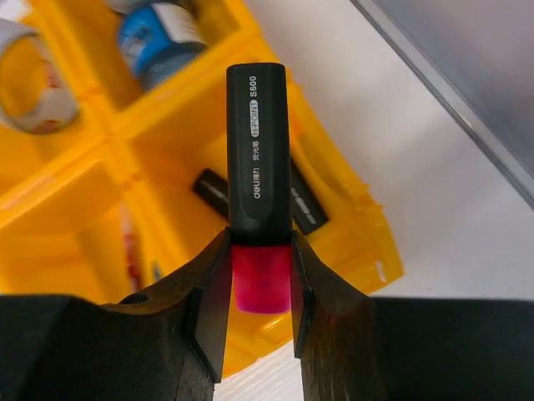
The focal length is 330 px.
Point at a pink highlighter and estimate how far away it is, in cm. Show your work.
Location: (256, 92)
Edges: (255, 64), (264, 313)
Apparent size = √((264 - 255)² + (313 - 64)²) = 249 px
True size ≈ 10.2 cm
Depth = focal length · true size / apparent size = 330 · 10.2 / 249 = 13.5 cm
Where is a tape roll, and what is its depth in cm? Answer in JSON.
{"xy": [54, 110], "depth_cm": 28.5}
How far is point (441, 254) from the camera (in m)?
0.247
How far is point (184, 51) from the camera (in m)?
0.236
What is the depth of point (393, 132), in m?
0.262
